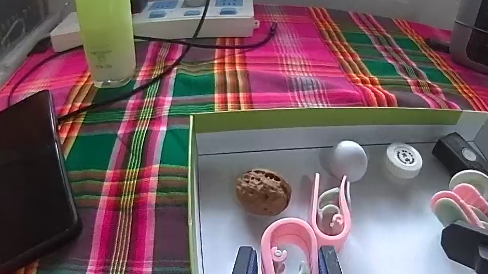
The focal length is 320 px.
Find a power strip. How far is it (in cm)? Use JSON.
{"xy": [193, 17], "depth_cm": 31.0}
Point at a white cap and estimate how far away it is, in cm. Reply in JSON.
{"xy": [402, 162], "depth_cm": 19.6}
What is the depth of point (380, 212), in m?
0.192
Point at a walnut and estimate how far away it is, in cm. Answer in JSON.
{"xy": [263, 192], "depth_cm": 16.4}
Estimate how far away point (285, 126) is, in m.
0.201
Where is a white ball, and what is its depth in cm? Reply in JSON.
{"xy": [349, 159], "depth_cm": 19.1}
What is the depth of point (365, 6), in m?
0.518
